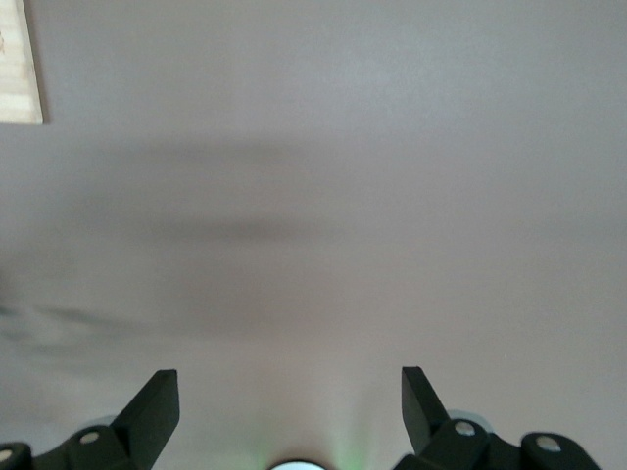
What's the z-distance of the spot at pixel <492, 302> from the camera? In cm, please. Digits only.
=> 58.6
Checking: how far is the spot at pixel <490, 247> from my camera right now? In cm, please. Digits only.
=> 55.8
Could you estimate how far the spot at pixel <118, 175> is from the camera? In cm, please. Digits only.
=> 53.7
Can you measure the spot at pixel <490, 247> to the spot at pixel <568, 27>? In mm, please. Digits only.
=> 295
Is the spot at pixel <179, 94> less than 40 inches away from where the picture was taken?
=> yes
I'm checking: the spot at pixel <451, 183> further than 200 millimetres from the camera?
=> yes
